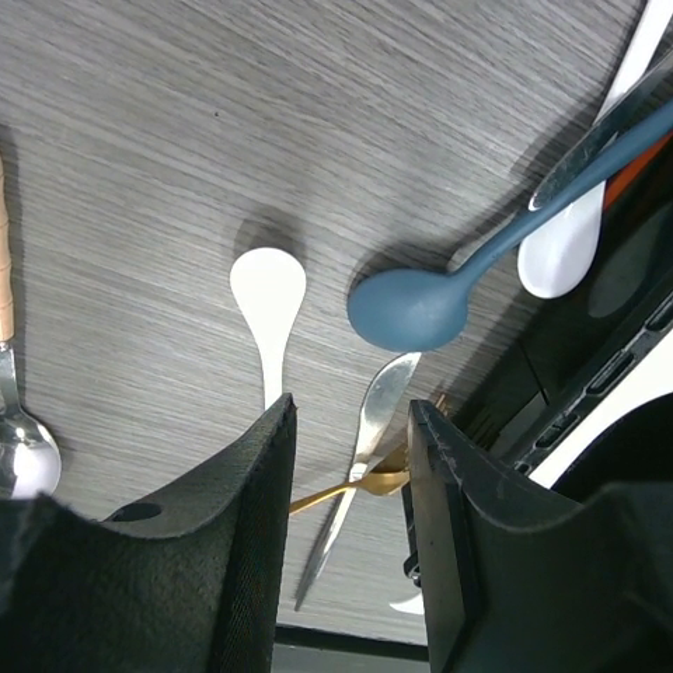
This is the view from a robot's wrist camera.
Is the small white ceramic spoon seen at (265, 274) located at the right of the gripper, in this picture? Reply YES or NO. NO.
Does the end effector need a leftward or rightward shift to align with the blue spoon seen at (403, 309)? right
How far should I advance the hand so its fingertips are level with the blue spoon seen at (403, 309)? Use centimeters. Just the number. 5.0
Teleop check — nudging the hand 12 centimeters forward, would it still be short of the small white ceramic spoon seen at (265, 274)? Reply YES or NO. NO.
